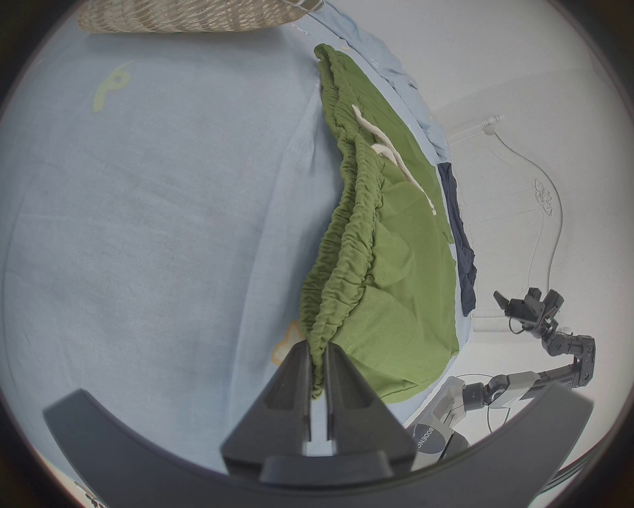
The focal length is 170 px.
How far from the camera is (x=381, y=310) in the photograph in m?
0.101

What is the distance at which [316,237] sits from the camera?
112 millimetres

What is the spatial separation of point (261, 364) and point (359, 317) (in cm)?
5.9

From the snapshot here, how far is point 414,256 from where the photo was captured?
5.42 inches

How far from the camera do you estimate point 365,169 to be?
0.097 metres

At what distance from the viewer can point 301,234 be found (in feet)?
0.342

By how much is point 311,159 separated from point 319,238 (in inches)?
2.40

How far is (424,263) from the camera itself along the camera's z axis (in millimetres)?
153

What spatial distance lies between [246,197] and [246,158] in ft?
0.082

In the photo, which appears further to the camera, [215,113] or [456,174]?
[456,174]

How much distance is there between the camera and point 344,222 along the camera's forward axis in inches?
3.94

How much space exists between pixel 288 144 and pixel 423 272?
0.537 ft

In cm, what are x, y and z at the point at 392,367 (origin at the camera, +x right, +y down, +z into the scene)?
(6.3, 9.4, 11.9)

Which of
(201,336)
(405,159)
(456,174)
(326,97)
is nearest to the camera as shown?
(201,336)

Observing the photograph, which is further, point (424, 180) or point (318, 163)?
point (424, 180)

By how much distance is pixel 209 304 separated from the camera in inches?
2.64

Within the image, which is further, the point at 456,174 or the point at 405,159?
the point at 456,174

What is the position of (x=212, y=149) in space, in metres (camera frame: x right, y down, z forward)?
(-0.056, -0.056, 0.075)

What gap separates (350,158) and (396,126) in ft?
0.440

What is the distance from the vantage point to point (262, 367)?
7.6 centimetres

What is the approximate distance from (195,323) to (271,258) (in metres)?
0.049

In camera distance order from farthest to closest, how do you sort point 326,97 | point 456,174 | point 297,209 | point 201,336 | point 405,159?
point 456,174
point 405,159
point 326,97
point 297,209
point 201,336

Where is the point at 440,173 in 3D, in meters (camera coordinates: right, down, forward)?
(0.508, -0.334, 0.569)
